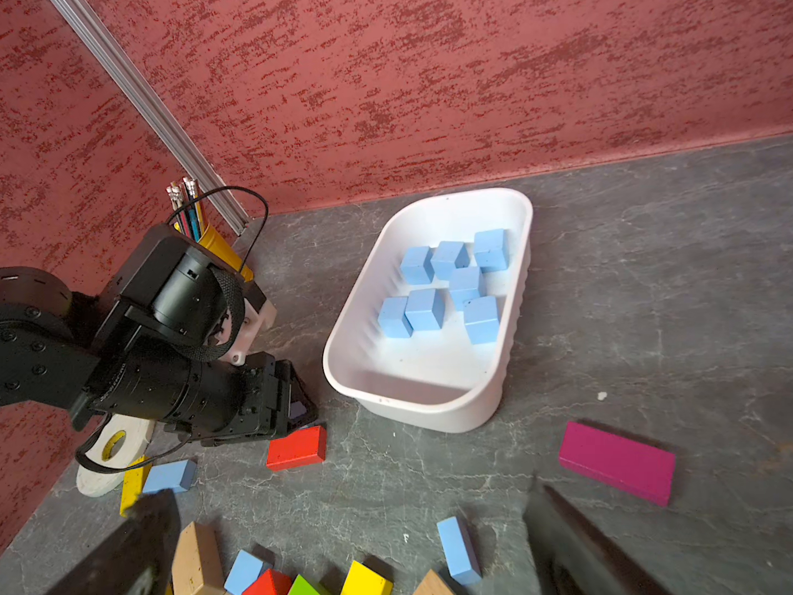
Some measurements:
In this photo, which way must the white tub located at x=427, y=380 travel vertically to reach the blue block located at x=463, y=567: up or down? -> Down
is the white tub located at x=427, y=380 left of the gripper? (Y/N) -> N
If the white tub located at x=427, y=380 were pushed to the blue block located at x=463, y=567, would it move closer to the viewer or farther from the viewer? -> Closer
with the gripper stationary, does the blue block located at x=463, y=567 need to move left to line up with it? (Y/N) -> Y
